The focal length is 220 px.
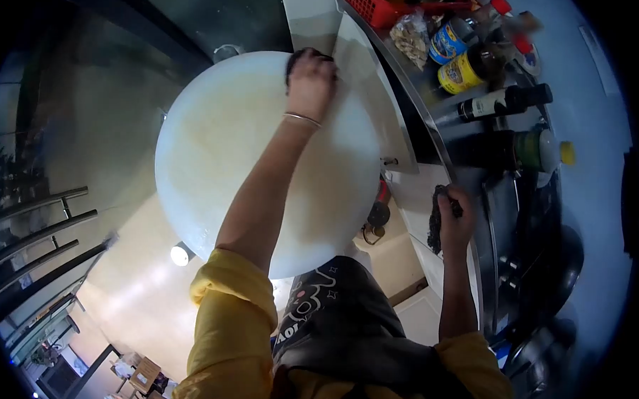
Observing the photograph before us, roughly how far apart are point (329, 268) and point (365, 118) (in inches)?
19.29

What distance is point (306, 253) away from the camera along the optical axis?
38.8 centimetres

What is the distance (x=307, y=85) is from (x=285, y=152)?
0.099 m

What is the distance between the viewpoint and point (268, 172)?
25.7 cm

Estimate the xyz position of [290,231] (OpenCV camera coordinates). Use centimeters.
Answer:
(-5.1, 5.7, 38.2)

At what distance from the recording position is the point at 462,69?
0.266 metres

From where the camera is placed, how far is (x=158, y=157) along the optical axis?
1.072 feet

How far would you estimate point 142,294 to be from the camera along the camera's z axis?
47.73 inches

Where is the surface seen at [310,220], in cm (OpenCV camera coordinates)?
(-1.5, 3.7, 37.9)

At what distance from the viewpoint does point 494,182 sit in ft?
1.289

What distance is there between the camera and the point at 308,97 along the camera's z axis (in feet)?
0.888

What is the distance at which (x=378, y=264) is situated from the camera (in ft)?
4.102

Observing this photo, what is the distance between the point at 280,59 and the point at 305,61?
0.064 m

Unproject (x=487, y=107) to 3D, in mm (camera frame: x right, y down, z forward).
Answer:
(311, -169, 284)

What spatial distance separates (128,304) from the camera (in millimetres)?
1251

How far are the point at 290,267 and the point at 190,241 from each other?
205 mm
